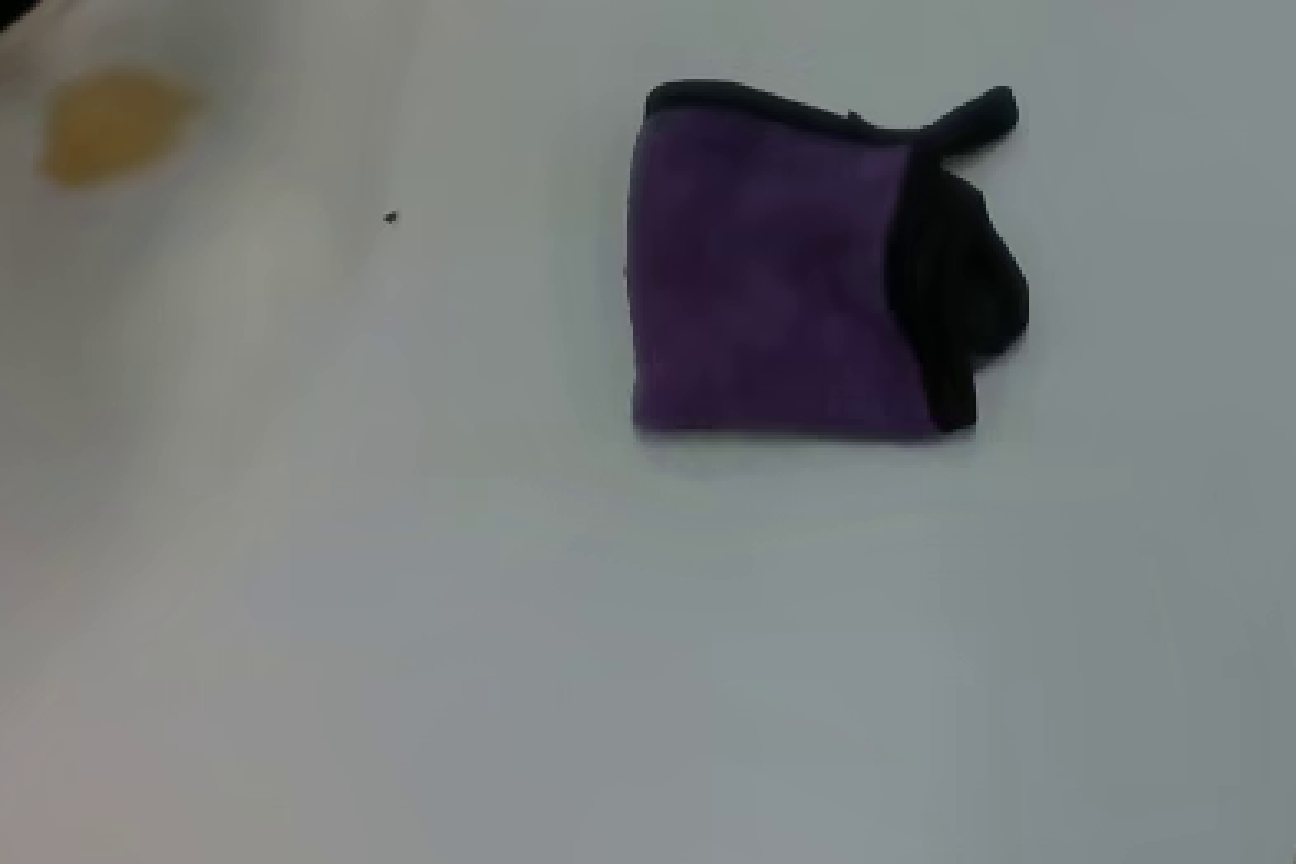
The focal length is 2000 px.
open gripper how much for the stain at x=120, y=130 in meters?
0.044 m
What's the distance from my viewpoint to the rag at x=809, y=265 in meters?
0.569 m
